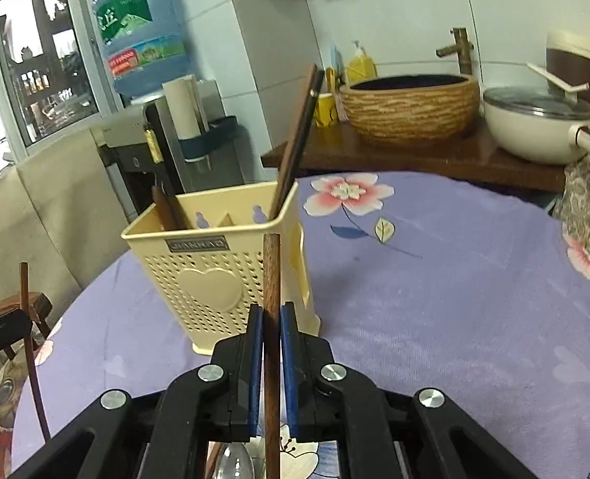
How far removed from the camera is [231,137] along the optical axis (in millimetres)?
886

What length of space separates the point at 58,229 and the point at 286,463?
41.05 inches

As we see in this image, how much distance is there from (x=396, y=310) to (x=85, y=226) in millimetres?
1050

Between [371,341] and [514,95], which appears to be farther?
[514,95]

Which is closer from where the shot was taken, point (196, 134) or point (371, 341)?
point (371, 341)

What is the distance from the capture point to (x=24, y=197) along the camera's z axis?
73.1cm

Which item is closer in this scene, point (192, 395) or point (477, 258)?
point (192, 395)

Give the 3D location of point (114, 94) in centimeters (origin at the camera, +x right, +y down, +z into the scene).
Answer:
(-66.6, -54.2, 95.3)

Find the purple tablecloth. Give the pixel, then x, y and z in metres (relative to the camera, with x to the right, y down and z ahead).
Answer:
(453, 295), at (0.168, 0.060, 0.302)

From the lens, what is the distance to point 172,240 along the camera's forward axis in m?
0.226

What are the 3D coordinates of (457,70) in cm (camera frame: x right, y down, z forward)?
(54.5, -54.6, 83.2)

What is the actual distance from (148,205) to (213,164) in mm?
302

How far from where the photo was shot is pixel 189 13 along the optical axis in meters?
0.783

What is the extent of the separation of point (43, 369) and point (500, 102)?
917 millimetres

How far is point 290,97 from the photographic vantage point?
0.971 m

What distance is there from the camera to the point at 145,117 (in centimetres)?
73.3

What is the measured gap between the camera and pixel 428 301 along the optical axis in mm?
307

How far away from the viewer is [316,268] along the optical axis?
1.323 ft
